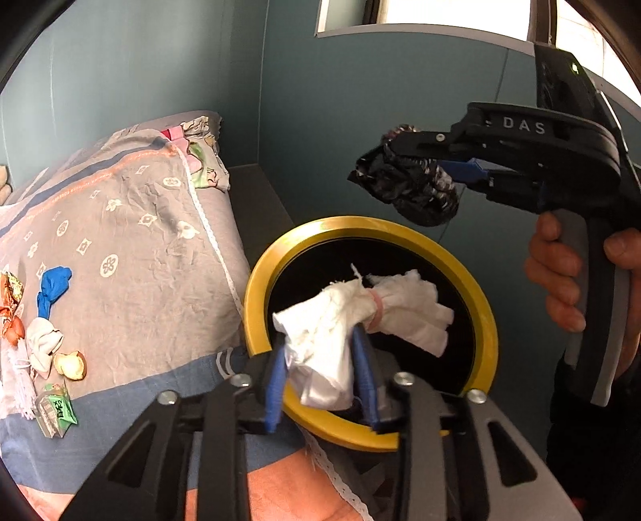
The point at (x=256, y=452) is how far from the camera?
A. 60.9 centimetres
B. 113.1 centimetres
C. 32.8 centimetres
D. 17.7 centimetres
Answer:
D
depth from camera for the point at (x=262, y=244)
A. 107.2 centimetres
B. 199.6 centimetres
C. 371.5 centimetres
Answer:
A
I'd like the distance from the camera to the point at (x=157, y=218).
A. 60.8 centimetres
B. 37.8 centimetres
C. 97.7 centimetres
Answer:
B
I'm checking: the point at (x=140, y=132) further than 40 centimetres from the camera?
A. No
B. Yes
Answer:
B
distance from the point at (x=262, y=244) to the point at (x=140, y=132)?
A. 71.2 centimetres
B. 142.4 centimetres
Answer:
A
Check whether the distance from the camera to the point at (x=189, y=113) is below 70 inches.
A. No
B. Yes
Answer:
B
